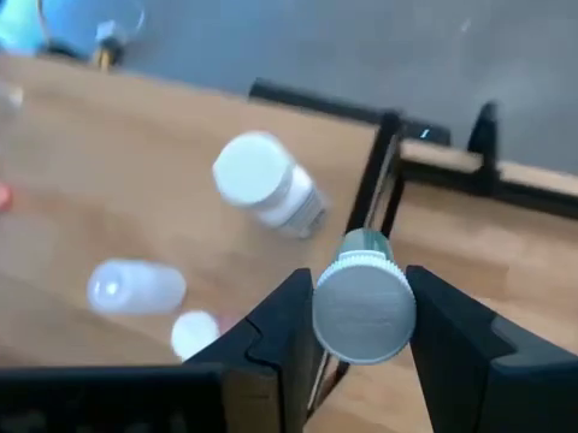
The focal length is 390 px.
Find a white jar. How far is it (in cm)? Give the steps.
Location: (264, 184)
Edge pixels: (249, 208), (295, 162)
Size in pixels = √((295 − 249)² + (208 − 162)²) = 65 px
True size ≈ 3.5 cm
Distance = focal length × true size / size in pixels = 390 × 3.5 / 65 = 21.0 cm
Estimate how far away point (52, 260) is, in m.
0.315
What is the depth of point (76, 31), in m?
1.705
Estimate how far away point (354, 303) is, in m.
0.095
